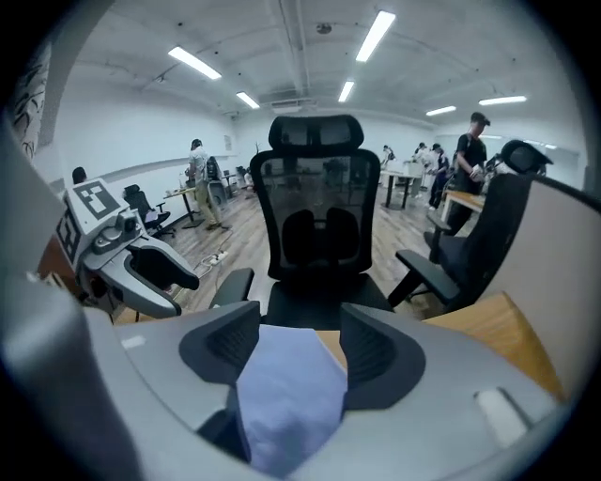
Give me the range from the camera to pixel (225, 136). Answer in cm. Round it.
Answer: 434 centimeters
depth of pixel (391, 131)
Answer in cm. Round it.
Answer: 368 centimeters
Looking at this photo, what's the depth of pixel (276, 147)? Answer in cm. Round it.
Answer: 50 centimeters
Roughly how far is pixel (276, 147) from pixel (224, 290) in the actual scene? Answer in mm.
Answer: 527 millimeters
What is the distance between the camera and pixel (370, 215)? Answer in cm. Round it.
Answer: 57 centimeters
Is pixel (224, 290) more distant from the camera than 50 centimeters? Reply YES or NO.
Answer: NO
